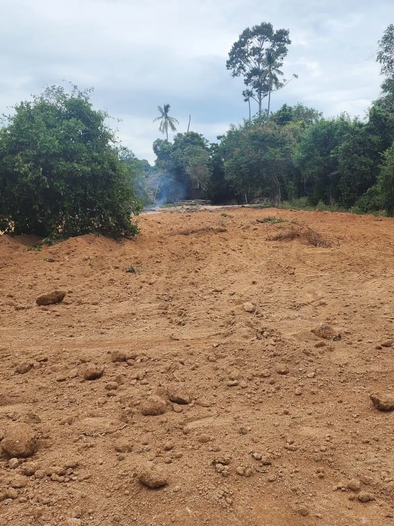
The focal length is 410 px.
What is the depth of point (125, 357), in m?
3.137
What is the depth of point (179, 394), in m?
2.578
